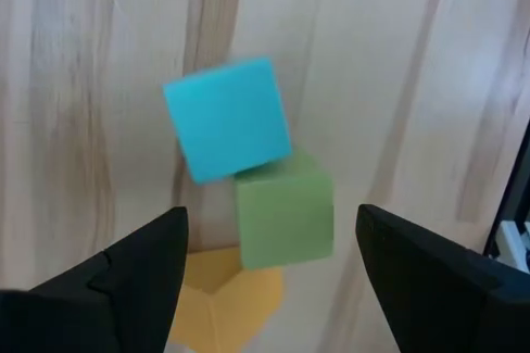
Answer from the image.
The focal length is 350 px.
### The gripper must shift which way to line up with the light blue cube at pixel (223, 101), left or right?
left

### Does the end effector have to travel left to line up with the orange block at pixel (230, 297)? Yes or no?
yes

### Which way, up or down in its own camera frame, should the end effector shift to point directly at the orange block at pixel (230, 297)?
down

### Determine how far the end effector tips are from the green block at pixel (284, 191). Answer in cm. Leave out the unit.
1.4

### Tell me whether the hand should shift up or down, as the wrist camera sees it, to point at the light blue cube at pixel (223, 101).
up

